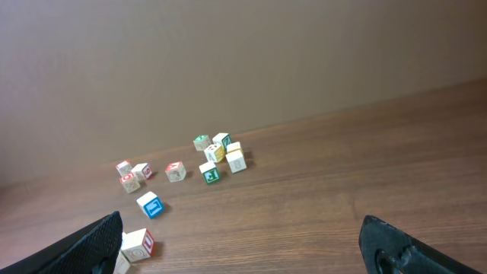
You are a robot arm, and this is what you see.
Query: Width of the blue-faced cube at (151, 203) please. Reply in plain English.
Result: Side to side, the width of the blue-faced cube at (151, 203) is about 3.4 cm.
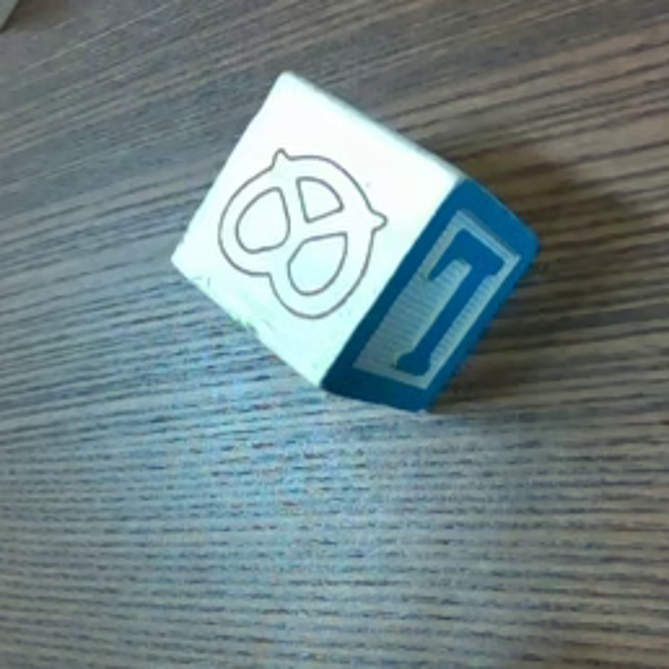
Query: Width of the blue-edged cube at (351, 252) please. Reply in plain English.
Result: Side to side, the width of the blue-edged cube at (351, 252) is about 2.9 cm.
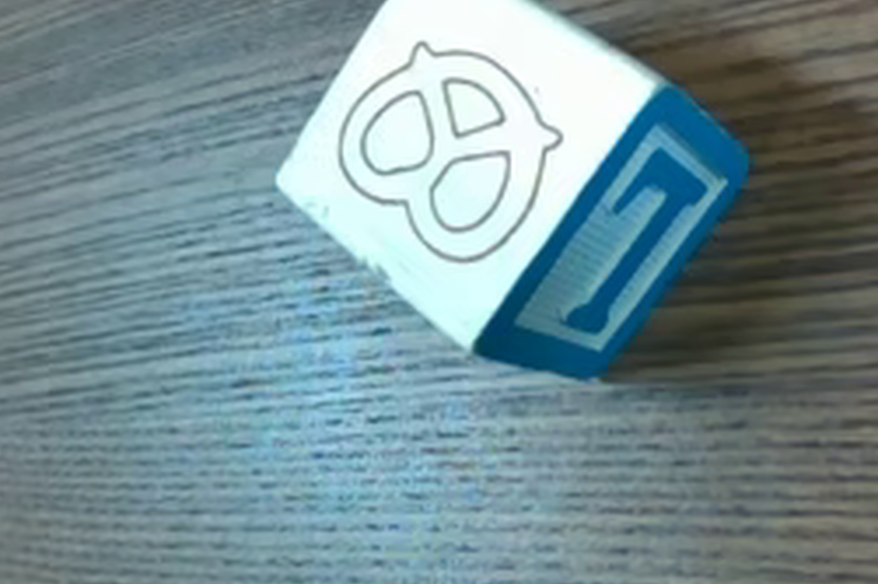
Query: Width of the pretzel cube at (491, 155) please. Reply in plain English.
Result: Side to side, the width of the pretzel cube at (491, 155) is about 2.9 cm.
